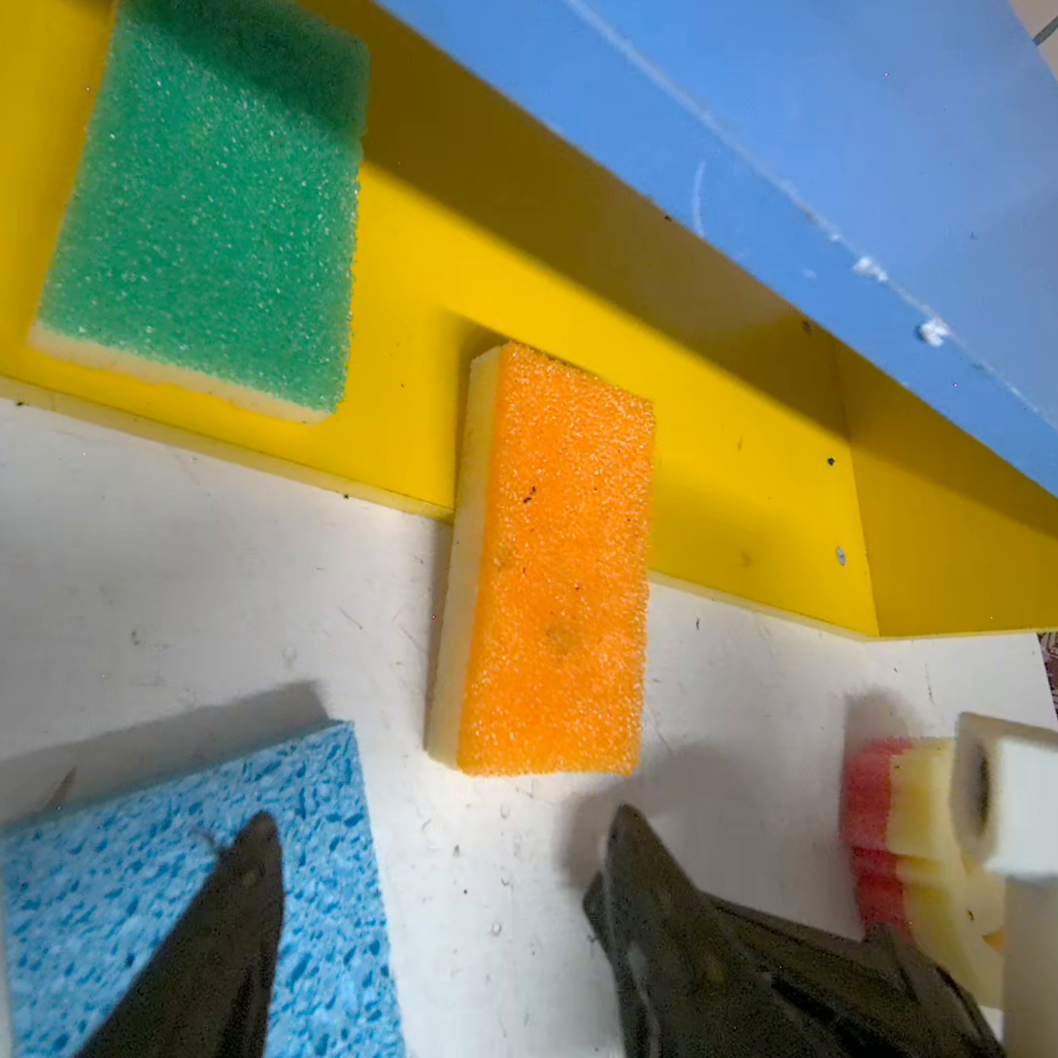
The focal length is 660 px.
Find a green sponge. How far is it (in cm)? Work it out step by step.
Location: (208, 177)
Endpoints: (86, 132), (358, 202)
Size in the image = sqrt((358 - 86)**2 + (202 - 132)**2) = 281 px
Physical size ~ 6.7 cm
Depth = focal length * physical size / size in the image = 660 * 6.7 / 281 = 15.7 cm
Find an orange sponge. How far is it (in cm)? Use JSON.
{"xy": [553, 561], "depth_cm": 20.0}
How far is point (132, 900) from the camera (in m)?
0.131
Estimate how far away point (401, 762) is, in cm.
18.8
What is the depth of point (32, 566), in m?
0.148
